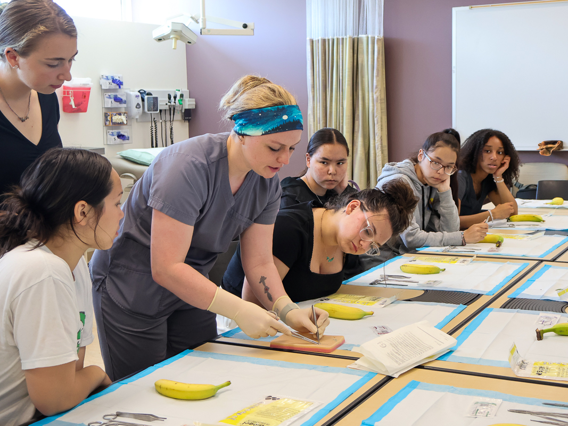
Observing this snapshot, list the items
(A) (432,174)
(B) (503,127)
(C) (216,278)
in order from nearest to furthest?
(C) (216,278) → (A) (432,174) → (B) (503,127)

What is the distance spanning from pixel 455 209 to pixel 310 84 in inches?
100

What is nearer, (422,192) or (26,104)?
(26,104)

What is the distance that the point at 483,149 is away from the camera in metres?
3.29

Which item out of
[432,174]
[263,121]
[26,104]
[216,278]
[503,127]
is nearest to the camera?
[263,121]

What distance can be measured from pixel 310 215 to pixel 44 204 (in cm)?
94

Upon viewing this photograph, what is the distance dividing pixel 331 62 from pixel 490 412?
4.28 metres

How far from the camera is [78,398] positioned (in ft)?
3.36

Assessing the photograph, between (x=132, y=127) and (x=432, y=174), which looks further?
(x=132, y=127)

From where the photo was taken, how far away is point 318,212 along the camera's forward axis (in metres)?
1.88

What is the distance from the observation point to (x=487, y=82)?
476 centimetres

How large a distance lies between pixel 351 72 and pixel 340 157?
96.5 inches

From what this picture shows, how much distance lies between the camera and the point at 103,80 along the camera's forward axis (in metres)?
4.52

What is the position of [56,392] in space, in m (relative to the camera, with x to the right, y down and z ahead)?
(-0.40, 0.32, 0.98)

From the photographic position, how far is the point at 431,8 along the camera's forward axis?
4.81 metres

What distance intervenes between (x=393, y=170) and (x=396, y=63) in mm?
2626

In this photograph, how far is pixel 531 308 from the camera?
1572 millimetres

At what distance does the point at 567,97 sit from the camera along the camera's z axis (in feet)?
15.1

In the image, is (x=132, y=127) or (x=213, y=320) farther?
(x=132, y=127)

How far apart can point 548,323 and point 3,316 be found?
126cm

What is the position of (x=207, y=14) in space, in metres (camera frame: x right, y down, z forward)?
(-0.75, -1.97, 5.50)

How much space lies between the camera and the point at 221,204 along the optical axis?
144 centimetres

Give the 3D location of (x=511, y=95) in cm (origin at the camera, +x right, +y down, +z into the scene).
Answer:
(192, -100, 473)
